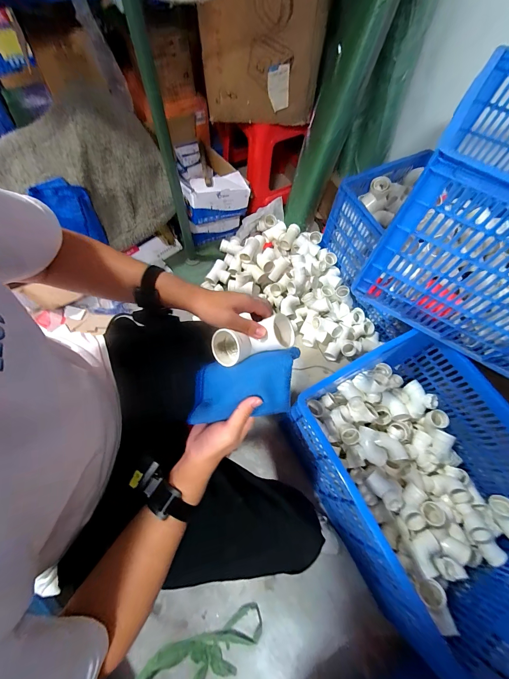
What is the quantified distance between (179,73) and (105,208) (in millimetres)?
629

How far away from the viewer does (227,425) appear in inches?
13.86

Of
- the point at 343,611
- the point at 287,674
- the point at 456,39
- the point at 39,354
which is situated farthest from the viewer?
the point at 456,39

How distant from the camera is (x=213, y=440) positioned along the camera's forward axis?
1.148 ft

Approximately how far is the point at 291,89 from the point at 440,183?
73.2 centimetres

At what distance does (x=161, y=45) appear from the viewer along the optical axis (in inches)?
39.38

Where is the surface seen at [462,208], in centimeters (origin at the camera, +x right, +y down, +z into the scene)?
(36.5, -23.0, 48.7)

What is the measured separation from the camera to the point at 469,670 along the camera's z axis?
0.59m

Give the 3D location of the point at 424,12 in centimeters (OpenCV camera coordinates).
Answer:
(50.8, -97.8, 82.7)

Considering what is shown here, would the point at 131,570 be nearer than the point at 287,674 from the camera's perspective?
Yes

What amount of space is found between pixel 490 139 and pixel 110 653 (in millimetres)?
1163

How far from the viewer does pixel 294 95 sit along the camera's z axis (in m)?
0.94

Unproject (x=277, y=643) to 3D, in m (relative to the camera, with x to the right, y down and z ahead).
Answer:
(0.064, 0.848, 0.772)

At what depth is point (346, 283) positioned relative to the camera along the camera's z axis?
1194 mm

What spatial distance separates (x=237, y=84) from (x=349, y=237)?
2.085 ft

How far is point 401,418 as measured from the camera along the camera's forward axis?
0.90 metres

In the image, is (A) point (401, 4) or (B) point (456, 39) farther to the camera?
(B) point (456, 39)

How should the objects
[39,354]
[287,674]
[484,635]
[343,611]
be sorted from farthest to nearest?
[343,611]
[287,674]
[484,635]
[39,354]

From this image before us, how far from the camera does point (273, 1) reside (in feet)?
2.29

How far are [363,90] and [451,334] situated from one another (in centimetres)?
90.8

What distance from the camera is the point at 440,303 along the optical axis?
0.66m

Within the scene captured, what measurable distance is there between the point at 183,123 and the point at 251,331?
128.2cm
